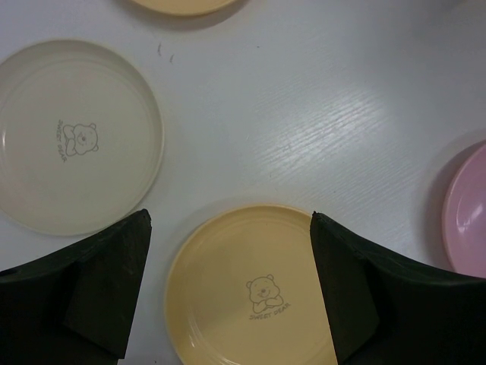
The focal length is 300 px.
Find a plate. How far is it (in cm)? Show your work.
Location: (81, 129)
Edges: (81, 41), (81, 233)
Size in the image = 233 − 41 = 192 px
Physical size ≈ 19.7 cm
Distance = focal length × physical size ÷ size in the image = 300 × 19.7 ÷ 192 = 30.8 cm
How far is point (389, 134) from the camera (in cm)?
32.3
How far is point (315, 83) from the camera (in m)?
0.324
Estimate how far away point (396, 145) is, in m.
0.323
